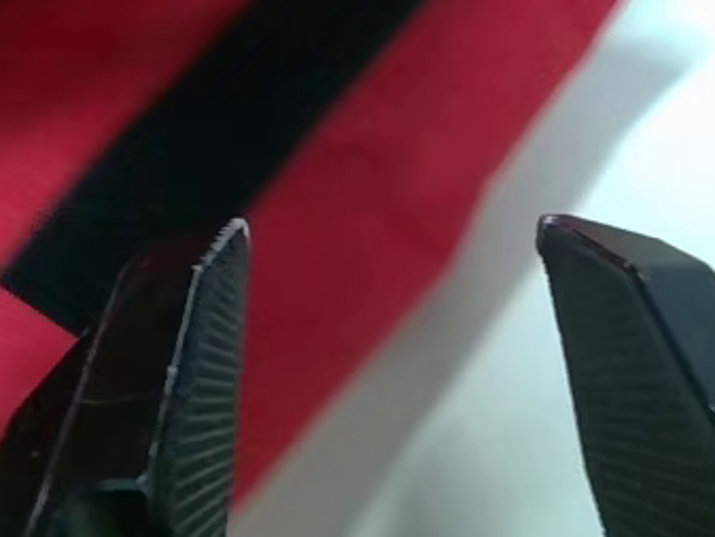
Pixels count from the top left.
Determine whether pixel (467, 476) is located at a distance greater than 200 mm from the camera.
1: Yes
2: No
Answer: 2
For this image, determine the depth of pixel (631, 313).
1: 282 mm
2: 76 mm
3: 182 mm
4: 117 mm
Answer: 2
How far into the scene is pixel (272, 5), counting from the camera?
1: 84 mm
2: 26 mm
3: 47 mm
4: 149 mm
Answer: 4
